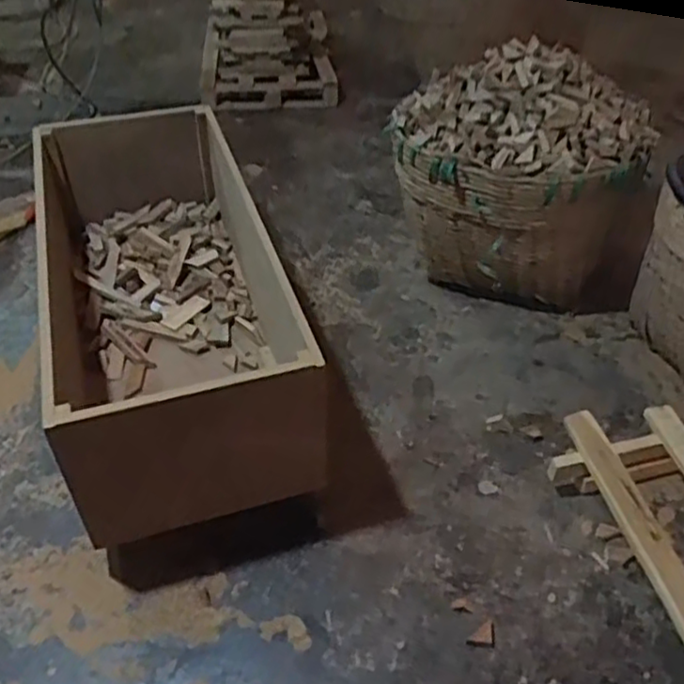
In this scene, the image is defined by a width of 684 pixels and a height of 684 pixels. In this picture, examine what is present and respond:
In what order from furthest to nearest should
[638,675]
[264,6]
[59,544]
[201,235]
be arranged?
[264,6], [201,235], [59,544], [638,675]

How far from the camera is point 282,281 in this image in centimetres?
147.9

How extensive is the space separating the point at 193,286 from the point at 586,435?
1.113 meters

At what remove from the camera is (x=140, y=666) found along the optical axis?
1.424 metres

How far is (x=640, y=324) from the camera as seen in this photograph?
197.5cm

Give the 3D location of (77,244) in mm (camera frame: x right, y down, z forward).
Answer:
(-762, -280, 2026)

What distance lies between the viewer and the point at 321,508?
1.642 metres

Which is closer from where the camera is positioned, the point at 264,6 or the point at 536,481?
the point at 536,481

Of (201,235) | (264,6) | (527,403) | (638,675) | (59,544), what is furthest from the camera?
(264,6)

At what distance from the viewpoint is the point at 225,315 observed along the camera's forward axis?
1921 millimetres

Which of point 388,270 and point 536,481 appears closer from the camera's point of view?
point 536,481

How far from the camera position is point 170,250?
2.039 meters

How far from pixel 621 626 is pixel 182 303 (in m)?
1.337

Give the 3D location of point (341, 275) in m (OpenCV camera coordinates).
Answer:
(-0.001, -0.208, 2.203)

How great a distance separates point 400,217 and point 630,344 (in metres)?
0.804

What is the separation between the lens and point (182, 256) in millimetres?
2023

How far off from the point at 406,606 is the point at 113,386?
0.897 meters

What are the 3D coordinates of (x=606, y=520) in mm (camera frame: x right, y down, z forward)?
(610, 412, 1621)

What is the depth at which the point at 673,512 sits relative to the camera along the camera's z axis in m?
1.635

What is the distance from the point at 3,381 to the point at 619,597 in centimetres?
161.9

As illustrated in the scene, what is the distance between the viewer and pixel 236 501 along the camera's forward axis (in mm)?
1583

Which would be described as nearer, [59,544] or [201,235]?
[59,544]

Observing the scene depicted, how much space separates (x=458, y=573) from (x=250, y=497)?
1.641ft
